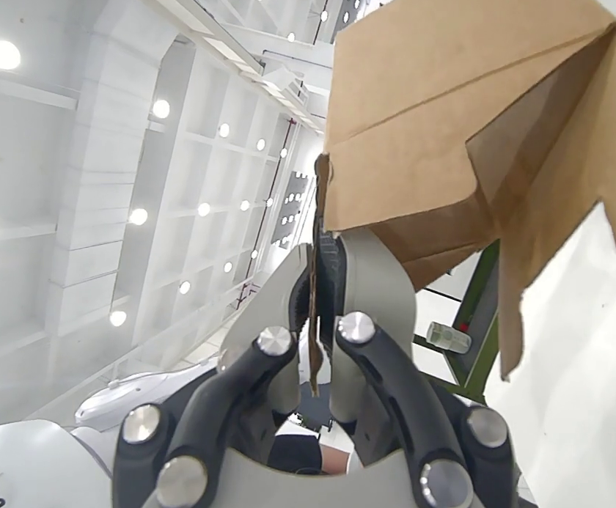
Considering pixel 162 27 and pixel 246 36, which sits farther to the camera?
pixel 246 36

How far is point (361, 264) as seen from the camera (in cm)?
10.1

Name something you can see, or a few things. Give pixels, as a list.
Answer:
- carton (460, 112)

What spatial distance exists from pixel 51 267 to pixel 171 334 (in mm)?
2148

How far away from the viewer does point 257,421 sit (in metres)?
0.080

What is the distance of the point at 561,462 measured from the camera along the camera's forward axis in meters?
0.371

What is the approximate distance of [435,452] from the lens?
0.202 feet

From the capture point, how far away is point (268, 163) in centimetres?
660.9

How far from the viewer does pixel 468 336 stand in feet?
3.714

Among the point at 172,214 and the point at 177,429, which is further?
the point at 172,214

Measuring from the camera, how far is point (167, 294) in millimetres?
5463

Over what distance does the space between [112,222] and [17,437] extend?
4566mm

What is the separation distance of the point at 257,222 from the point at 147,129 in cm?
271.5

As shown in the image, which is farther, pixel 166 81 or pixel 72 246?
pixel 166 81

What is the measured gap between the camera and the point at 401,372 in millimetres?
76

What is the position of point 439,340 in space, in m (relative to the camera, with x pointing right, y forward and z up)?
(0.437, 1.155, -0.285)

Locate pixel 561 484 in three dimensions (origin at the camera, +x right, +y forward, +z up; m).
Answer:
(0.280, 0.360, -0.258)

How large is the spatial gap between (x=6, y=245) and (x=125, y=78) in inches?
85.60
